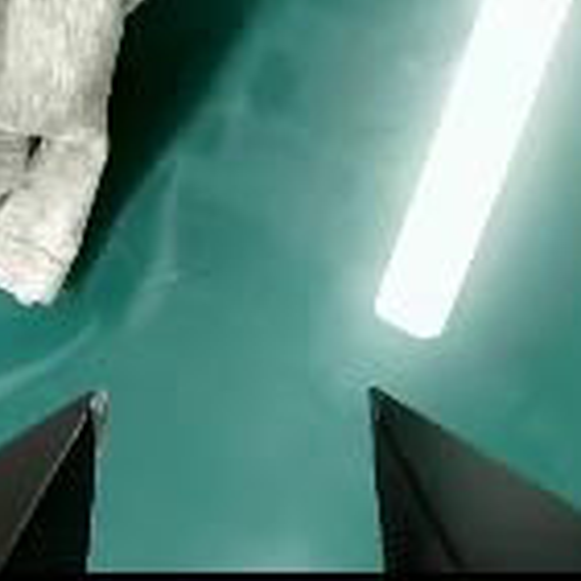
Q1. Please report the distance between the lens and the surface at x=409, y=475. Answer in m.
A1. 0.140

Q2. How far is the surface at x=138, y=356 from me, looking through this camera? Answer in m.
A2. 0.355

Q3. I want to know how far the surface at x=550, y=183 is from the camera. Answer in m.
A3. 0.269

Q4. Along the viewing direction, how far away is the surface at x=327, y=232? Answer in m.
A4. 0.305

